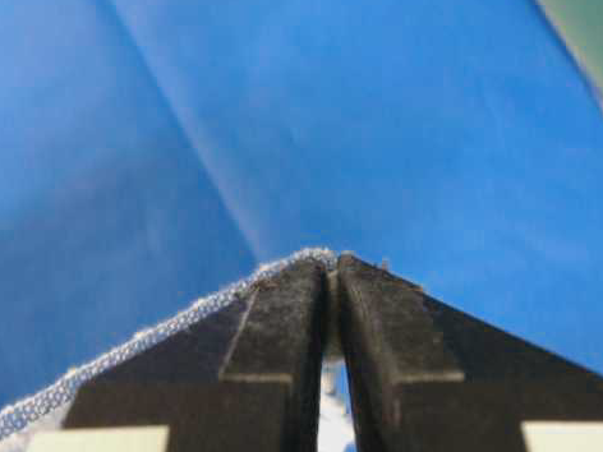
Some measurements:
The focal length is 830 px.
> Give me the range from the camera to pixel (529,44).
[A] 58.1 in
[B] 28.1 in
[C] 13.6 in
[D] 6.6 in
C
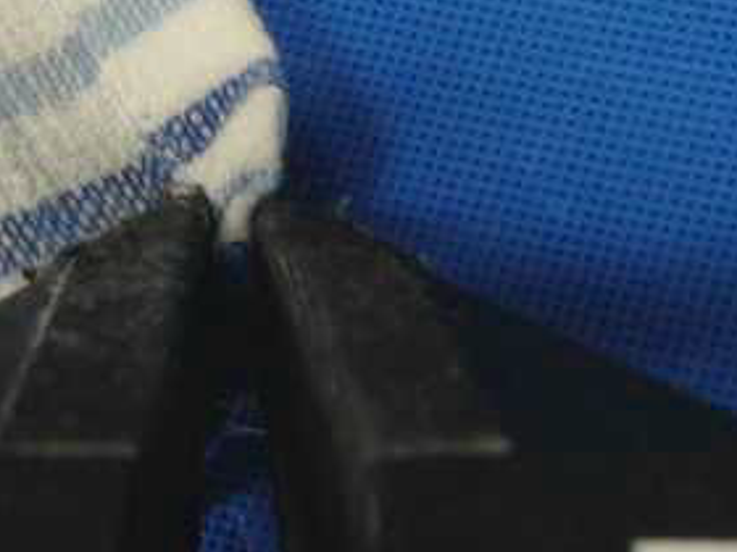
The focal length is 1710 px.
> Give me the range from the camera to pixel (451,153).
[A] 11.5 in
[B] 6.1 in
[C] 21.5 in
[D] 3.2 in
B
